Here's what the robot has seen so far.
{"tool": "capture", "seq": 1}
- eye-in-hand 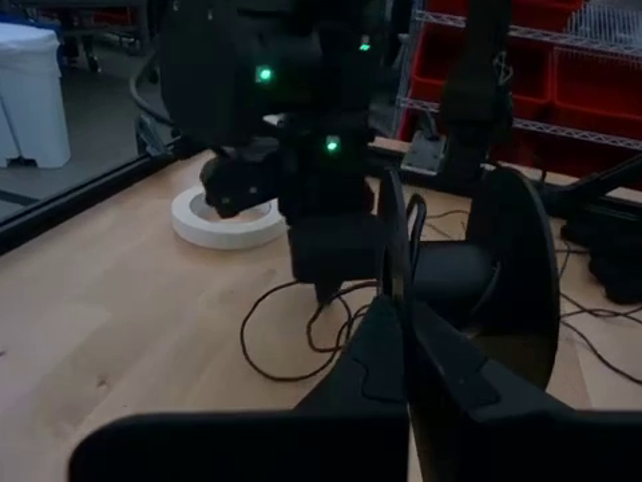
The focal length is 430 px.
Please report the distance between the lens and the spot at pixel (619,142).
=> 1.523 meters
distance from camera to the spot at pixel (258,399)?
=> 0.276 meters
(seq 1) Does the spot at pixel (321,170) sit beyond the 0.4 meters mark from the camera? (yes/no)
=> no
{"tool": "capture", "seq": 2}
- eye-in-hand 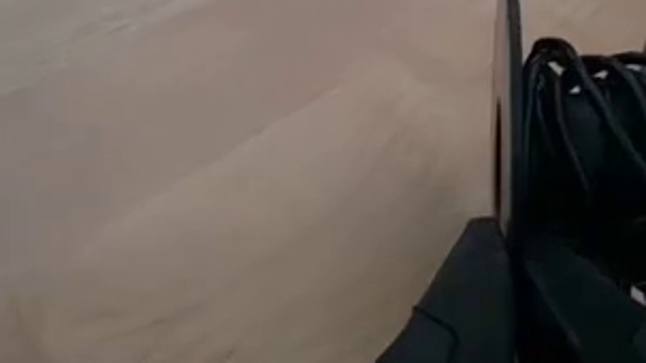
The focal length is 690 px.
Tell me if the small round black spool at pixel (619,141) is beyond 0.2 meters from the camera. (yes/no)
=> no
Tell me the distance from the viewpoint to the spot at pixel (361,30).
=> 0.193 meters
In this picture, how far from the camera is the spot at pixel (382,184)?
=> 0.164 meters
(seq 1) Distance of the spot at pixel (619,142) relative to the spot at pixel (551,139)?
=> 0.242 meters
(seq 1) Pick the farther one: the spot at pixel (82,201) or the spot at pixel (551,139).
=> the spot at pixel (551,139)
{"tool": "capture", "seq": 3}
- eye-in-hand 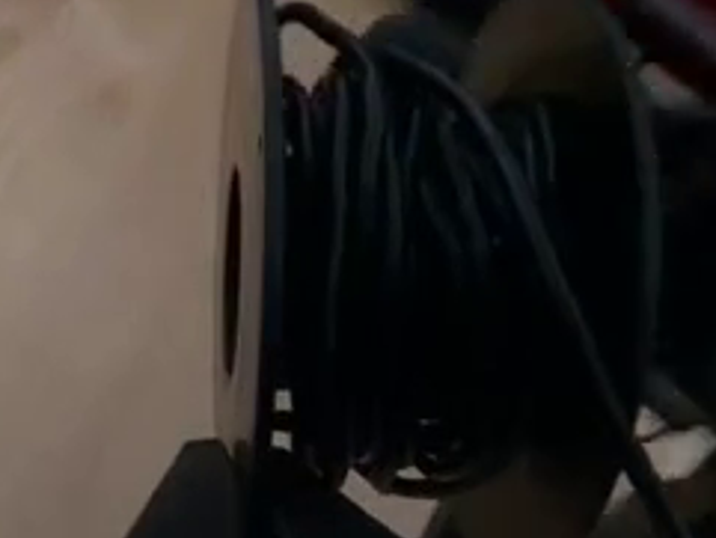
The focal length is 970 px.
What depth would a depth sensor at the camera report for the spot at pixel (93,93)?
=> 0.312 meters
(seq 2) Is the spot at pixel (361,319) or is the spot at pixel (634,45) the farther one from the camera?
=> the spot at pixel (634,45)
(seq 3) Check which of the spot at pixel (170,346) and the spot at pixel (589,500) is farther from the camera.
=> the spot at pixel (170,346)
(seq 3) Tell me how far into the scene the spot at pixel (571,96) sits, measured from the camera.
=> 0.120 meters
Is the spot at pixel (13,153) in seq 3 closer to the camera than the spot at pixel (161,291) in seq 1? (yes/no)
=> yes
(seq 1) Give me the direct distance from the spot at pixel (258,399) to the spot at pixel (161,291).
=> 0.135 meters
